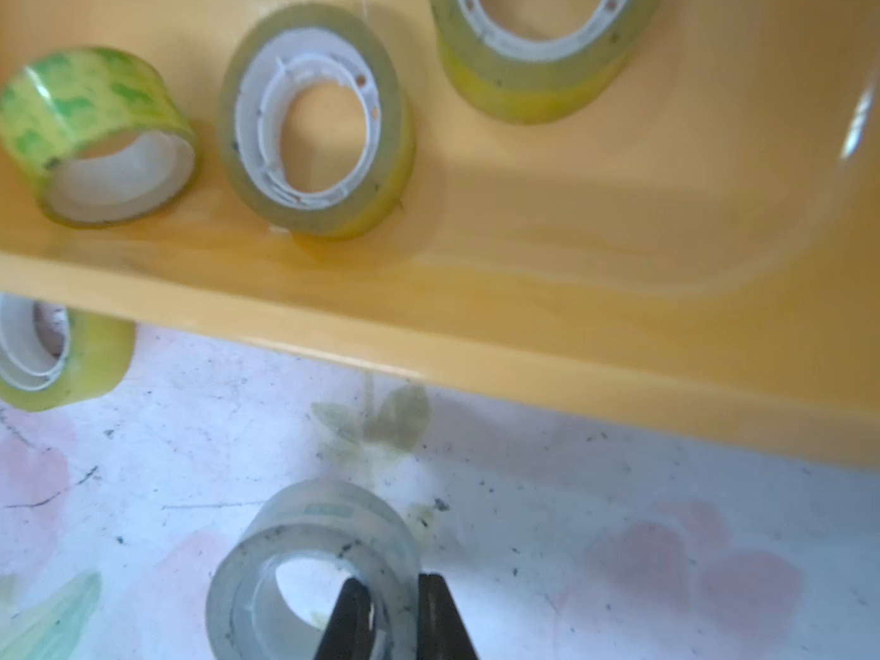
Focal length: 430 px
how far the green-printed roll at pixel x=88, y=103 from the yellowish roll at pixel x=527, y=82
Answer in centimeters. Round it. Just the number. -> 9
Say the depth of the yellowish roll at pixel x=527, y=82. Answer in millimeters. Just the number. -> 87
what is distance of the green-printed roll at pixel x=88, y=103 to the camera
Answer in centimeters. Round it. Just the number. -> 9
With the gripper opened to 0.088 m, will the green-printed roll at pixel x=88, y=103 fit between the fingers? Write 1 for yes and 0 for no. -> 1
